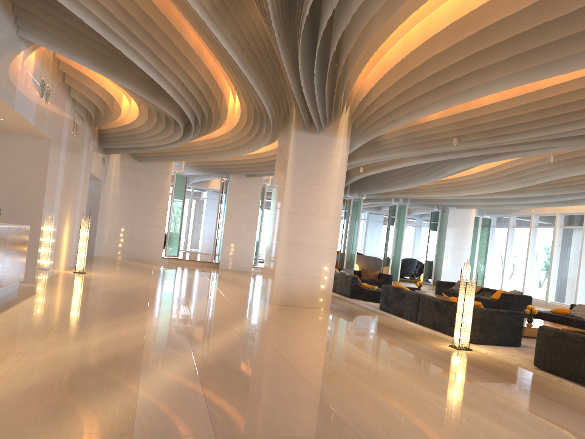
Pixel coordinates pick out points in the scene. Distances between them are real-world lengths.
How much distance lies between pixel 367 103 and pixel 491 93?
2.89 m

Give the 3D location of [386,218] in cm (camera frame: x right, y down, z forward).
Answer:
(522, -4, 2997)

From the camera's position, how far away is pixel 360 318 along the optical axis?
1015cm

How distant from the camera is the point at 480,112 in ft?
30.6

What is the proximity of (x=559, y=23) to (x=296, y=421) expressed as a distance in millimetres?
4730

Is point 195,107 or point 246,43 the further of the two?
point 195,107

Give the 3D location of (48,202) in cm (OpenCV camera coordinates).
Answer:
(-456, -32, 1023)

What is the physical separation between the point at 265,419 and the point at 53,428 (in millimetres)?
1376

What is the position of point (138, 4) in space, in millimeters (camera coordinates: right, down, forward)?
(-1798, -2510, 6487)

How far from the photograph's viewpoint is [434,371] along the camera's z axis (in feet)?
19.8

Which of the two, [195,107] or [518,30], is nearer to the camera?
[518,30]

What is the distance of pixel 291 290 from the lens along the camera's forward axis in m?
10.9

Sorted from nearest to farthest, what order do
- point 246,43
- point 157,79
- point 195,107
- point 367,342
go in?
point 246,43 → point 367,342 → point 157,79 → point 195,107

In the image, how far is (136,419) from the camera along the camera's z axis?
3504 mm

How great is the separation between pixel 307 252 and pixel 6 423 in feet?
26.3

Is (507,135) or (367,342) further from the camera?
(507,135)

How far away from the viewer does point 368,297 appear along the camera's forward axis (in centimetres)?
1354

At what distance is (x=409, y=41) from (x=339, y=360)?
422 centimetres

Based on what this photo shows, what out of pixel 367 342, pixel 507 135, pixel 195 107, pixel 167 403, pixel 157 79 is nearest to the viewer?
pixel 167 403

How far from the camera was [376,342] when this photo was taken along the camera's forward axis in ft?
25.1

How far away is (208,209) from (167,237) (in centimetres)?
777

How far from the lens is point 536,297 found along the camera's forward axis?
2034cm

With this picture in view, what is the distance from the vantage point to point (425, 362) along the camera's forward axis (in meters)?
6.56
